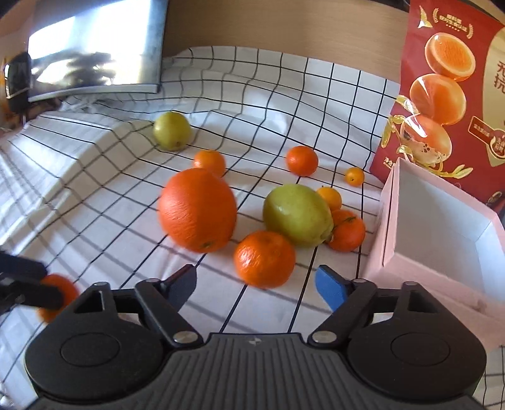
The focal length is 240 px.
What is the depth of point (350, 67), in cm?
32.8
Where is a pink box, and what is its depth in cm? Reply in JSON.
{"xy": [437, 238], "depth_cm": 25.7}
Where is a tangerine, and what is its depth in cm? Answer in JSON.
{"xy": [302, 161], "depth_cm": 31.8}
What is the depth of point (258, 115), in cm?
37.8
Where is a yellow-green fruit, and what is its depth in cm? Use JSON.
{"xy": [172, 128], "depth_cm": 33.2}
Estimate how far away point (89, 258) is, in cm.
19.3
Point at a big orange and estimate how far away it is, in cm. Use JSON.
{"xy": [197, 205], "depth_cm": 17.9}
